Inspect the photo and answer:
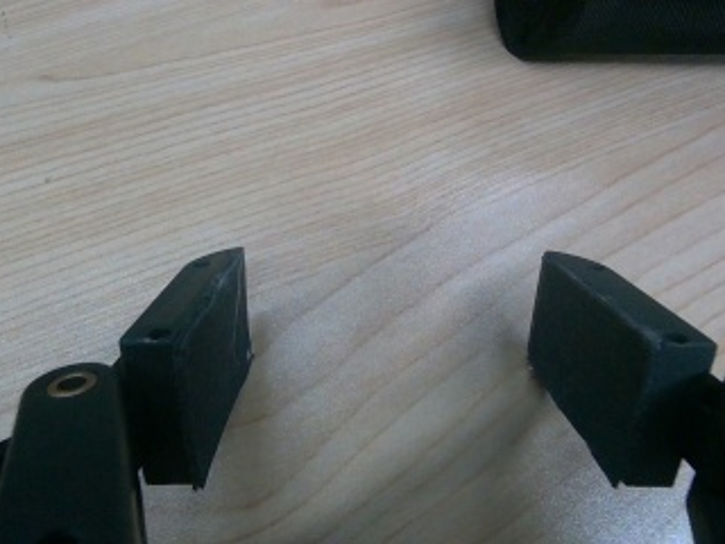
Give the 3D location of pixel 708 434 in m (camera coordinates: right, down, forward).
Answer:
(0.042, 0.020, 0.061)

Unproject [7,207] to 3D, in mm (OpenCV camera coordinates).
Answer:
(-90, -16, 121)

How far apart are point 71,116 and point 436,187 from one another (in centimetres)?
10.4

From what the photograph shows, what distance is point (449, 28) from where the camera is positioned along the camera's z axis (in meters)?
0.159

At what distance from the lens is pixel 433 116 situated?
0.140 meters

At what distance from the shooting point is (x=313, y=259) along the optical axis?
11.7 cm

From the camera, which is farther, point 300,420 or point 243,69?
point 243,69

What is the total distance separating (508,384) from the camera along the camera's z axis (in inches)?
4.12

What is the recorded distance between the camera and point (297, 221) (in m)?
0.122

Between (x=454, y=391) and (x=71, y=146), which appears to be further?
(x=71, y=146)

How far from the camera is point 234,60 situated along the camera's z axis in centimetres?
14.9

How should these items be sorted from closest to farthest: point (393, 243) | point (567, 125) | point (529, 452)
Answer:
point (529, 452)
point (393, 243)
point (567, 125)

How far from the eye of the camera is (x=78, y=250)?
11.6 centimetres

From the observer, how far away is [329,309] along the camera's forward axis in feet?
0.365

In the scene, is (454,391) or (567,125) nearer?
(454,391)

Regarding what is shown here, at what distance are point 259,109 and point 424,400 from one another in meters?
0.092

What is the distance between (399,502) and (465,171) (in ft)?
0.271

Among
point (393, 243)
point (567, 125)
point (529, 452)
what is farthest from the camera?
point (567, 125)

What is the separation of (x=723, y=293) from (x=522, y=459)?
0.065 metres

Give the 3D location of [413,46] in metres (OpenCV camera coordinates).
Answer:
(0.016, -0.071, 0.154)

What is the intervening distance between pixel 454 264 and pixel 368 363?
32 millimetres

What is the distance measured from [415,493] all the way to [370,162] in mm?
81

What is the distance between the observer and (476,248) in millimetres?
120
